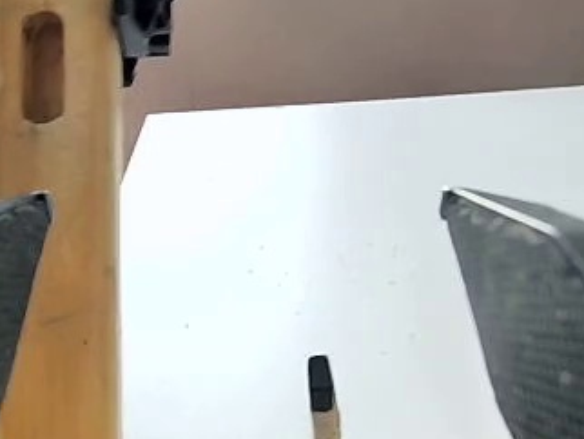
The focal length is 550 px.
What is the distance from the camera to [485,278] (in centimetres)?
9.1

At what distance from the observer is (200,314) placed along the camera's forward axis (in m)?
0.48

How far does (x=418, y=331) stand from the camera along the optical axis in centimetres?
44.6

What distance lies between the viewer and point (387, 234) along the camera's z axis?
557 millimetres

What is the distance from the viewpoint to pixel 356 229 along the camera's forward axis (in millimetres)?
570

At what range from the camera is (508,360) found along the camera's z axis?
85 mm

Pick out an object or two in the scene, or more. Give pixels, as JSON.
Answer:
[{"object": "thin capped bar", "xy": [321, 432]}, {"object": "held leg", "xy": [42, 160]}]

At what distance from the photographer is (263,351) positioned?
17.21 inches

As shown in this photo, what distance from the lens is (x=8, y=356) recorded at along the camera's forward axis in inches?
3.44
